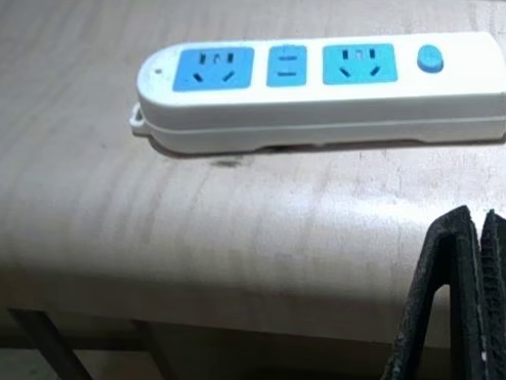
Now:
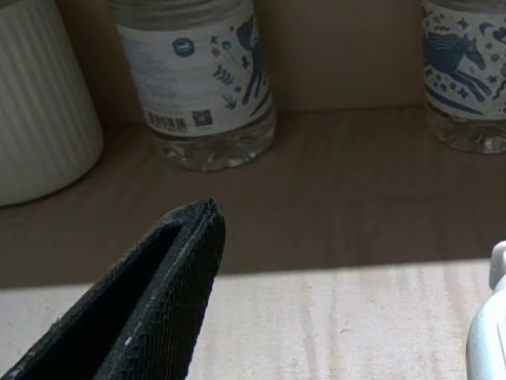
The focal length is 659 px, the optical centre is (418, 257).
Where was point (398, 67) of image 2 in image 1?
out of view
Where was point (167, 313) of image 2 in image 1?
on the gripper
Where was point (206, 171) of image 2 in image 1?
out of view
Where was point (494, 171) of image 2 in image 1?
out of view
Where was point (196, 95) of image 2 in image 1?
out of view
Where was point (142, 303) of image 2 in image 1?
on the gripper
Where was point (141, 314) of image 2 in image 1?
on the gripper
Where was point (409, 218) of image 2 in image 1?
out of view
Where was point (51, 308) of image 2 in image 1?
out of view
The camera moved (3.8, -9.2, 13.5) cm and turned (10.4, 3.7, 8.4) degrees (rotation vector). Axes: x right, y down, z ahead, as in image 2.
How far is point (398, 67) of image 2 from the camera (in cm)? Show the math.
Match in image 1: out of view, so can't triangulate
Estimated depth ≈ 38.9 cm
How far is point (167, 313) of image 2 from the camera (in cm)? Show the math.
Match in image 1: it moves with the camera, so can't triangulate
Estimated depth ≈ 9.2 cm
